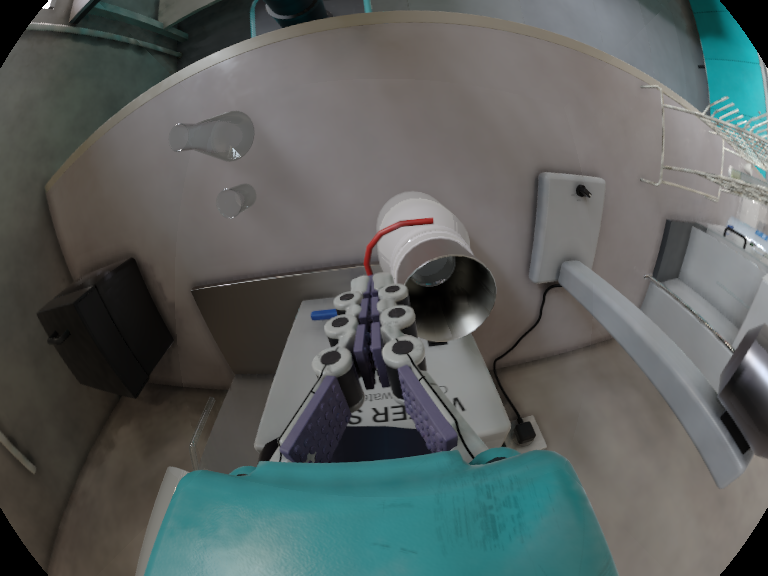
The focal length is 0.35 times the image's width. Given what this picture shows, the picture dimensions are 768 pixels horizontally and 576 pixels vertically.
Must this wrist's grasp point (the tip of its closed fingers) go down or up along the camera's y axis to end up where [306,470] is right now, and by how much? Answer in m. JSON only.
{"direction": "down", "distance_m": 0.028}

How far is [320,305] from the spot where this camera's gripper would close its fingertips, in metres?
0.30

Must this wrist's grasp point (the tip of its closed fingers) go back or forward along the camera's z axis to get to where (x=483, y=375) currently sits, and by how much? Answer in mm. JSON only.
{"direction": "forward", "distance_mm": 122}

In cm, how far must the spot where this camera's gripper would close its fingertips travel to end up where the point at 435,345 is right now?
19.8

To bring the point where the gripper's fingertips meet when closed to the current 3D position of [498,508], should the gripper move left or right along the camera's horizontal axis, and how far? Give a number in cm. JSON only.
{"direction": "right", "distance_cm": 2.2}

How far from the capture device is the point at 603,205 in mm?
371

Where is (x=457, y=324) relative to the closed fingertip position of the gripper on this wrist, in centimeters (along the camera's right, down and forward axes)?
(7.6, 2.6, 10.0)

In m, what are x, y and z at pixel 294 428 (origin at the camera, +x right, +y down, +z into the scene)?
(-0.025, 0.040, 0.065)

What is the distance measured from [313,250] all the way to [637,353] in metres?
0.52

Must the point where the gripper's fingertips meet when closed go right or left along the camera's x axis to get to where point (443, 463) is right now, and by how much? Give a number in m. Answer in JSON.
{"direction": "right", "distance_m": 0.016}

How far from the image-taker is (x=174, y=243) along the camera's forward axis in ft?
1.32

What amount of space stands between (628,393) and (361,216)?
744mm

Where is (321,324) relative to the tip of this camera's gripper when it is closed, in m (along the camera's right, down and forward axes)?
(-0.088, 0.046, 0.240)

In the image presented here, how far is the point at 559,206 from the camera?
374mm

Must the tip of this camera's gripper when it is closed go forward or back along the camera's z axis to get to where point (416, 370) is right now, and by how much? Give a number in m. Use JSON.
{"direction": "back", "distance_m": 0.069}

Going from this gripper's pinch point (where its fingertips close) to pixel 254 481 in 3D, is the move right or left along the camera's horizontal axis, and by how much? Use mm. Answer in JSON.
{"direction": "left", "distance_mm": 20}

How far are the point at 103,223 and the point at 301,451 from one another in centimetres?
71.7

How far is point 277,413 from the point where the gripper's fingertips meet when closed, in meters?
0.20

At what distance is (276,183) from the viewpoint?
37.1 centimetres

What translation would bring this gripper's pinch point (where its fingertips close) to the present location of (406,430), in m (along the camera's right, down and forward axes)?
(0.023, 0.103, 0.038)
